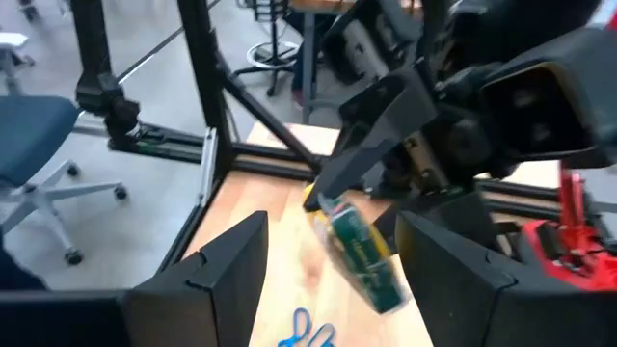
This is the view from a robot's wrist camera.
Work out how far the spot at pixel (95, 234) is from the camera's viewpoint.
about 61.4 in
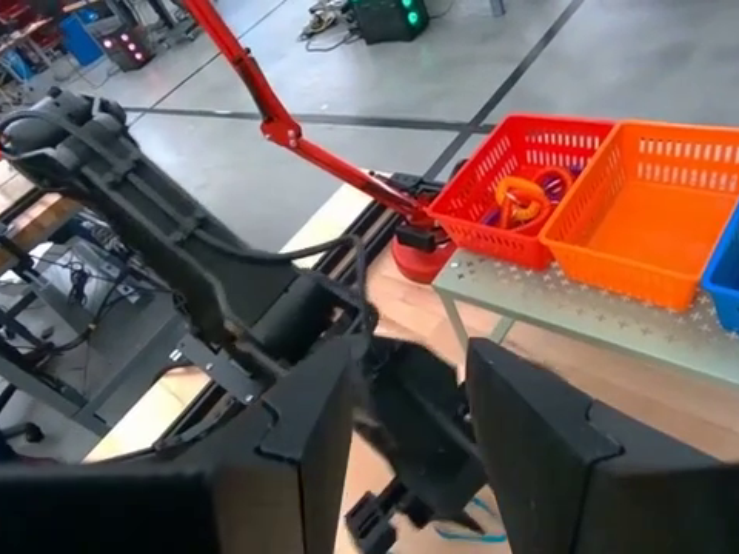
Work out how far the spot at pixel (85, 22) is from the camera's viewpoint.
about 232.6 in
